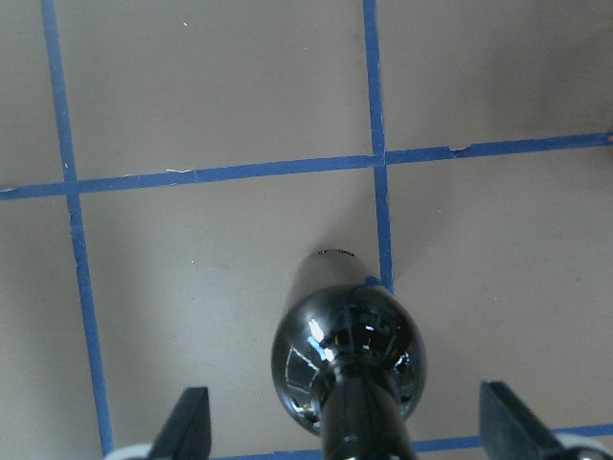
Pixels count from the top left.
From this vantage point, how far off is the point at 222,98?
roughly 33.9 centimetres
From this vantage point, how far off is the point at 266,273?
roughly 35.3 centimetres
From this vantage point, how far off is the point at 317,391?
roughly 17.7 centimetres
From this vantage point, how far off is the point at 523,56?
roughly 33.5 centimetres
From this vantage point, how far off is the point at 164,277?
roughly 35.4 centimetres
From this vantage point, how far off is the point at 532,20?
roughly 33.2 centimetres
